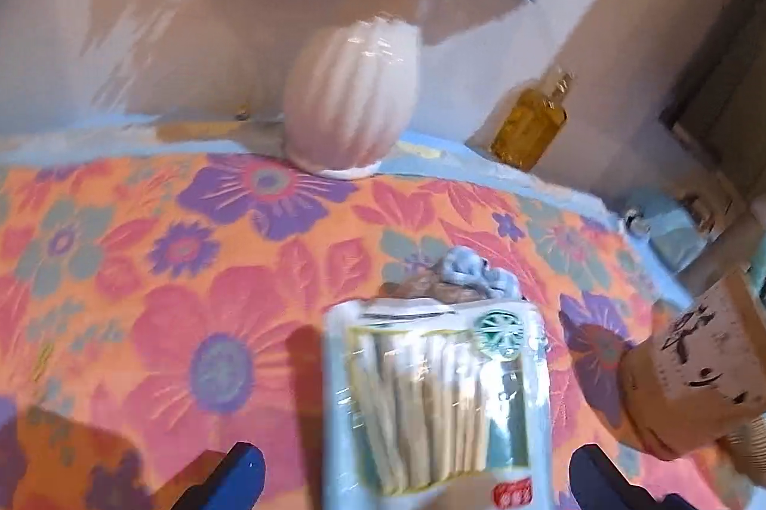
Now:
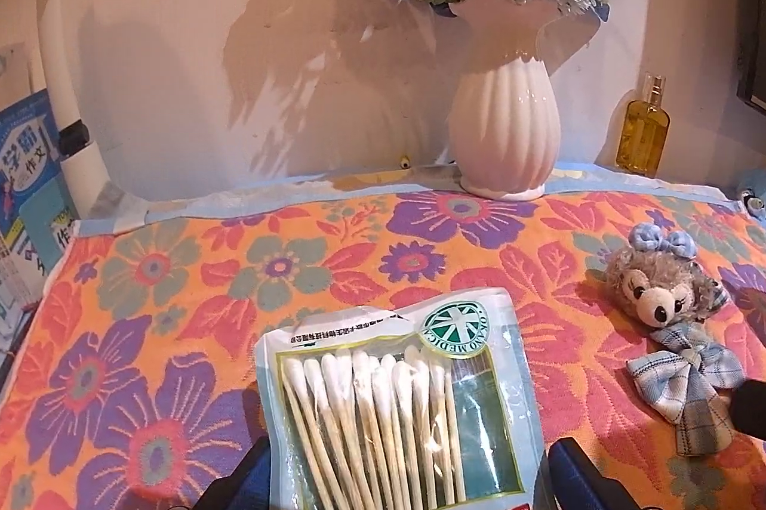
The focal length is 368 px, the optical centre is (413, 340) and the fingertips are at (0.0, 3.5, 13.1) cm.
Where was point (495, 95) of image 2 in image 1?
[338, 56]
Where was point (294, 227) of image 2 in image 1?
[93, 188]
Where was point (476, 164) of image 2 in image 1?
[298, 130]
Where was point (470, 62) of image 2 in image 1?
[335, 13]
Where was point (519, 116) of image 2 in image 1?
[357, 83]
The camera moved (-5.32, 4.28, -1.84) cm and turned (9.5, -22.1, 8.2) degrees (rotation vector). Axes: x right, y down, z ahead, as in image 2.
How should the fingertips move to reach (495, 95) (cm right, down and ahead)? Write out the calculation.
In image 1: (338, 56)
Lens distortion: significant, but it mostly cancels in the depth
Corrected for the turn = (338, 56) rotated by (-9.5, 22.1, -8.2) degrees = (451, 150)
Shift in y = 150 − 95 = 55 px
Pixels from centre = 150 − 340 = -190 px
Depth = (focal length × move down − pixels from centre × move ahead) ÷ shift = (368 × 4.28 − (-190) × (-1.84)) ÷ 55 = (1575.04 − 349.6) ÷ 55 = 1225.44 ÷ 55 = 22.3 cm
Right of the camera ≈ 6.1 cm
Down from the camera ≈ -18.1 cm
Offset = (right, down, depth) − fingertips = (6.1, -18.1, 22.3) − (0.0, 3.5, 13.1) = (6.1, -21.6, 9.2) cm
Between the fingers? no
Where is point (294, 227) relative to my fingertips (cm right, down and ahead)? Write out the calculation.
In image 1: (93, 188)
Lens distortion: too large to triangulate
Depth ≈ 24.7 cm
Right of the camera ≈ -8.6 cm
Down from the camera ≈ -8.2 cm
Offset = (right, down, depth) − fingertips = (-8.6, -8.2, 24.7) − (0.0, 3.5, 13.1) = (-8.6, -11.7, 11.6) cm
Between the fingers? no
